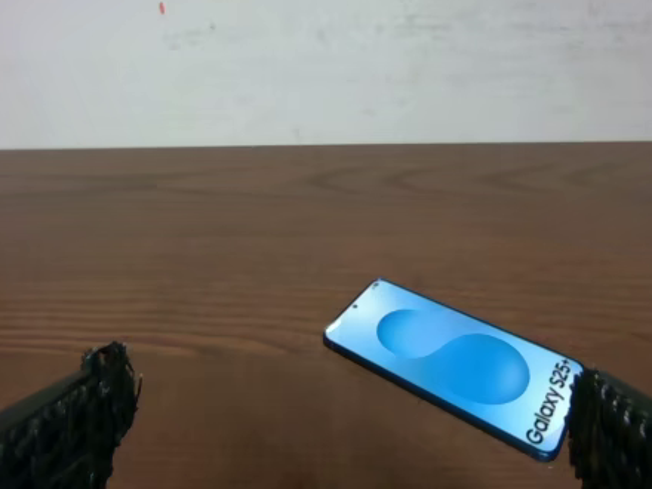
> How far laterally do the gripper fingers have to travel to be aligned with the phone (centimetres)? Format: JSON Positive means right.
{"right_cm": 7}
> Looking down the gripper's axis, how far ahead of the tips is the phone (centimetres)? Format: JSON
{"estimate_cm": 16}
